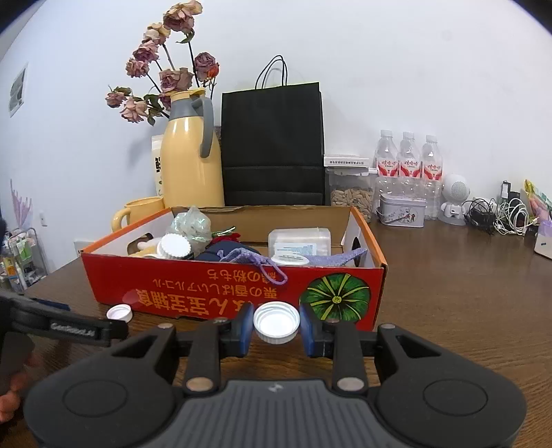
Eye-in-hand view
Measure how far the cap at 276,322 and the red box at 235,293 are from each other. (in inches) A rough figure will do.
Around 4 inches.

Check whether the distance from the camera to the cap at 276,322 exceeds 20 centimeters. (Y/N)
N.

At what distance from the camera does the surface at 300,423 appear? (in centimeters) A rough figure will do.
Around 4 centimeters.

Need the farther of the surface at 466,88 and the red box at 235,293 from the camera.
The surface at 466,88.

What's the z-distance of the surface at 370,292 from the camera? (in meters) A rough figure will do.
Around 0.20 meters.

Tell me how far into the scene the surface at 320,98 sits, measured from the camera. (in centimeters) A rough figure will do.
Around 50 centimeters.

